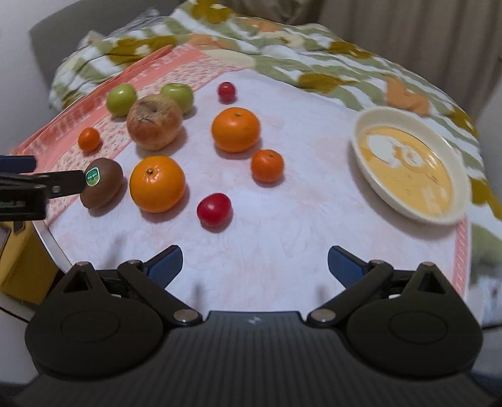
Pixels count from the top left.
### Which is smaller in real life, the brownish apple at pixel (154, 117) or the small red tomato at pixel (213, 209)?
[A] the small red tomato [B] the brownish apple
A

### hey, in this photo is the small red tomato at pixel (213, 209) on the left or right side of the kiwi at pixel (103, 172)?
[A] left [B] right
B

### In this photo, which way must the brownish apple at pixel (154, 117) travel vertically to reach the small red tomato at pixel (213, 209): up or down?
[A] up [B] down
B

